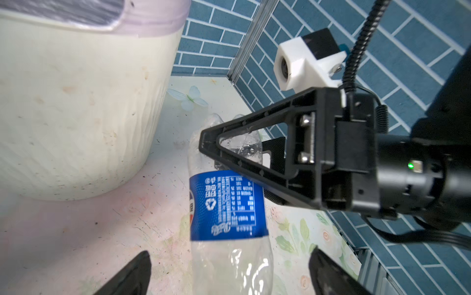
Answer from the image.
- The bottle near (247, 272) is on the left or the right of the end effector?
- right
- How much up-down offset separates the bottle near (247, 272) from the TCP's approach line in the tool frame?
- 0.016 m down
